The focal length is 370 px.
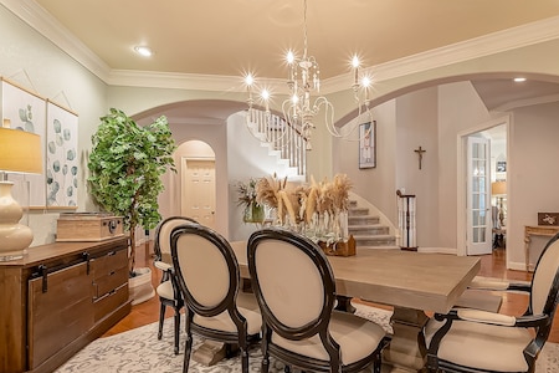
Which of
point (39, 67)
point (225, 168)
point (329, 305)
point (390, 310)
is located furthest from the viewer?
point (225, 168)

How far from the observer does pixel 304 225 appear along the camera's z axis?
249cm

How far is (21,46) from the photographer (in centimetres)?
291

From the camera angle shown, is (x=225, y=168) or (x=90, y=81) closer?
(x=90, y=81)

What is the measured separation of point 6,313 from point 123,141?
2.12 m

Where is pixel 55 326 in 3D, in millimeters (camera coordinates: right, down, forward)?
(-1476, 920, 2555)

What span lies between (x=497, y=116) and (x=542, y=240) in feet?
6.58

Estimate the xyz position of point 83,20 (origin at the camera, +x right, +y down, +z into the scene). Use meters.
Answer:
(-1.67, -1.43, 3.19)

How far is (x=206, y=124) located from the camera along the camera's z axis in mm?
7719

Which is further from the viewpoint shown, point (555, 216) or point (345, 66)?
point (555, 216)

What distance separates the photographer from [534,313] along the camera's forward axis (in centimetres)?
183

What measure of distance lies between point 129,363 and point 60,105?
2.35 meters

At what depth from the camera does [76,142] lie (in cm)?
382

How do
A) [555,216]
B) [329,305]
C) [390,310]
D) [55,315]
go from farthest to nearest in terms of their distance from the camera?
1. [555,216]
2. [390,310]
3. [55,315]
4. [329,305]

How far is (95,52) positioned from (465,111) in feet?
19.6

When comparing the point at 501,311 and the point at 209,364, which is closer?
the point at 209,364

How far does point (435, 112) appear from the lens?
23.3ft

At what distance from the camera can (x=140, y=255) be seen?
7732 mm

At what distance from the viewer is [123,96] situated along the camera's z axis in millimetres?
4569

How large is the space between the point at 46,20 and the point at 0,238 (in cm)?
188

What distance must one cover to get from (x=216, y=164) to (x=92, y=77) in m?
3.84

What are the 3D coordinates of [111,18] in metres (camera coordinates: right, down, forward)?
(-1.41, -1.42, 3.13)

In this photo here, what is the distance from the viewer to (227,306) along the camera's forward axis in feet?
6.71
